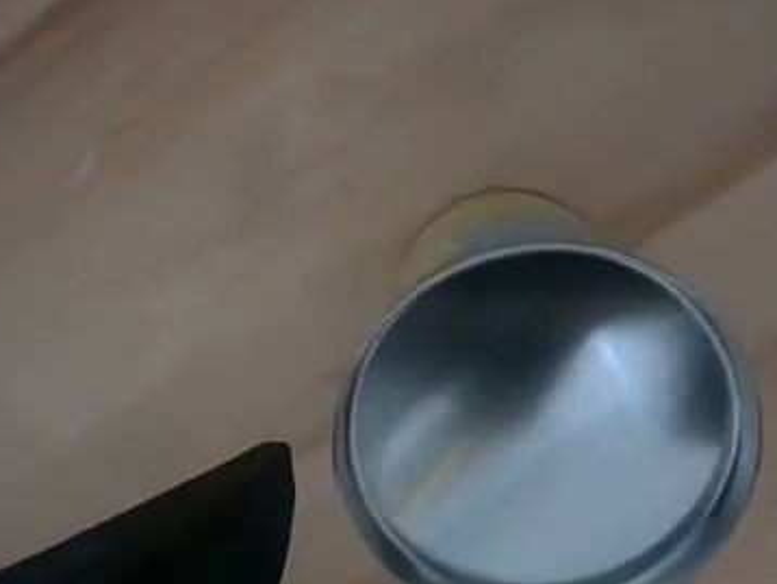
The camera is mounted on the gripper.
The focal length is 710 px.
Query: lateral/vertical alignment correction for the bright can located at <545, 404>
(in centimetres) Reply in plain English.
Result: The end effector points straight at the bright can located at <545, 404> after shifting 0.1 centimeters left and 0.8 centimeters up.
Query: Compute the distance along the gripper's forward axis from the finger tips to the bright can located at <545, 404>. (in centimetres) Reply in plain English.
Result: In the pointing direction, the distance still to close between the jaws and the bright can located at <545, 404> is 1.1 centimeters.
